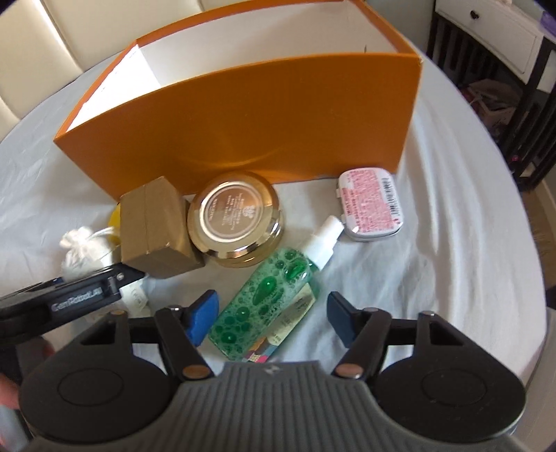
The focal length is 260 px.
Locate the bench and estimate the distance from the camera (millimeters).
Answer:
[435, 264], 170 millimeters

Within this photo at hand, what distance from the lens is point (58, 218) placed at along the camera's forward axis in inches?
10.82

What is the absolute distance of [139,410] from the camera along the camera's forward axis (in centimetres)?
4.0

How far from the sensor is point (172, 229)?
0.544ft

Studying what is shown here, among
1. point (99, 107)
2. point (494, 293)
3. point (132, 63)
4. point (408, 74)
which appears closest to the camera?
point (408, 74)

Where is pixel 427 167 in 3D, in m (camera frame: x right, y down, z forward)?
(0.139, -0.061, 0.202)

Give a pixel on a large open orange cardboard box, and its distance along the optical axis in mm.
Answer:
(242, 139), 175 mm

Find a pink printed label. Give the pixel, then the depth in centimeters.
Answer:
[370, 208], 18.2 centimeters

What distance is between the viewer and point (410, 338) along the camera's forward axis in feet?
0.261

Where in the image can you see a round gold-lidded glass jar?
(234, 226)

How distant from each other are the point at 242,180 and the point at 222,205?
0.083 ft

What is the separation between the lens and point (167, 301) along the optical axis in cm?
19.8

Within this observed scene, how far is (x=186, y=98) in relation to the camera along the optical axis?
140mm

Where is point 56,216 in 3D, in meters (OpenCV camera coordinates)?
(-0.316, -0.026, 0.278)

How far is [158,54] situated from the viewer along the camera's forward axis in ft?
0.894

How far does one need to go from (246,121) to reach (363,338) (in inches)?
5.74

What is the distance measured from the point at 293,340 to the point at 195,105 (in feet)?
0.552

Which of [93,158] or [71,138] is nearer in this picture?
[71,138]

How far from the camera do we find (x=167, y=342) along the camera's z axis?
6.9cm

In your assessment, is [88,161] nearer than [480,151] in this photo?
Yes

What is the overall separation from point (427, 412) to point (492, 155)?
0.299 meters
